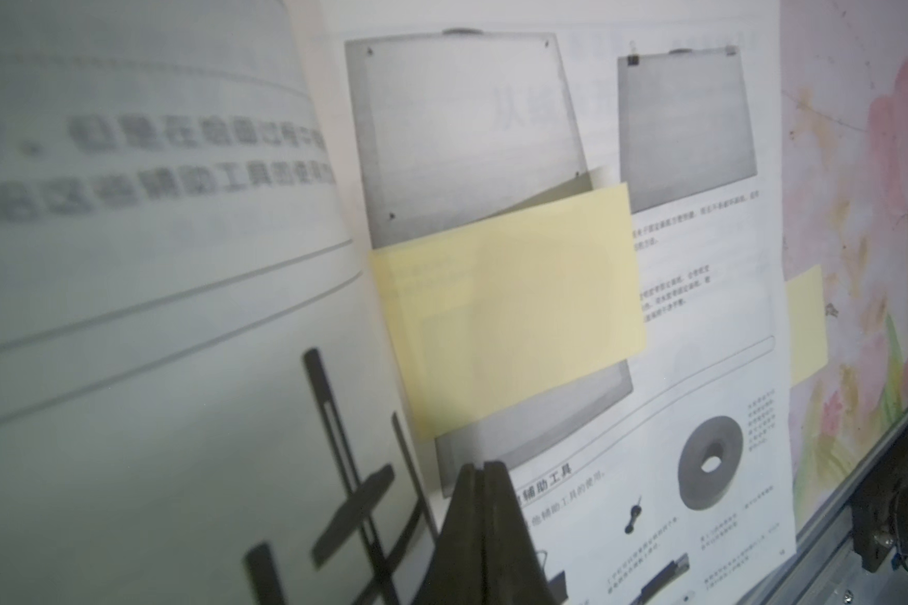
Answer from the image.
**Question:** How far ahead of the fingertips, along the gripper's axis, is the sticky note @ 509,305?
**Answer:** Close to 33 millimetres.

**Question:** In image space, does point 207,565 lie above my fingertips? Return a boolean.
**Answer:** False.

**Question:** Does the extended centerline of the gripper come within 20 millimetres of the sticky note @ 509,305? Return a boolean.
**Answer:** False

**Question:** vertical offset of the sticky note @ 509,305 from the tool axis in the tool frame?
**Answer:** Move 34 millimetres up.

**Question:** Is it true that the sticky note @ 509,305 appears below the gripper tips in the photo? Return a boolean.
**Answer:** False.

